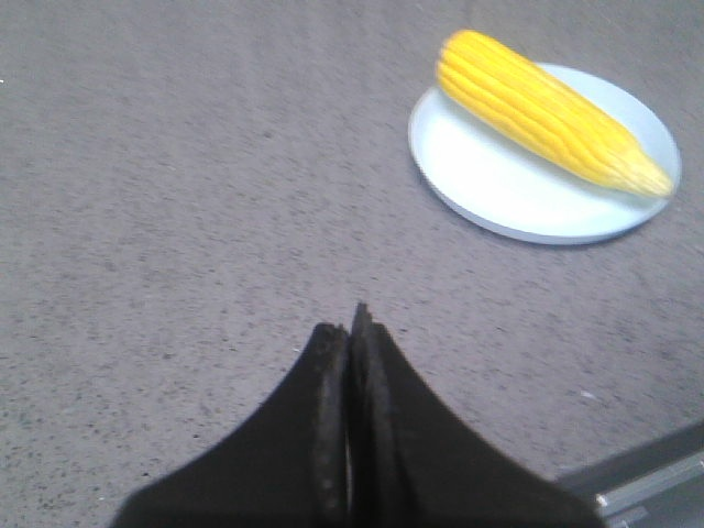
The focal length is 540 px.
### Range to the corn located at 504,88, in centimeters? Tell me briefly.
From where the picture was taken, the corn located at 504,88 is about 37.7cm away.

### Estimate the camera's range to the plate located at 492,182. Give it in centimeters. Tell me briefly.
The plate located at 492,182 is at a depth of 38.3cm.

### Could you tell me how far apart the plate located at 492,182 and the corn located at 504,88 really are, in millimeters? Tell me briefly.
distance from the plate located at 492,182 to the corn located at 504,88 is roughly 65mm

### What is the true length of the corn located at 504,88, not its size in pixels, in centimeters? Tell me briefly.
Measured along its longest side, the corn located at 504,88 is about 18.2cm.

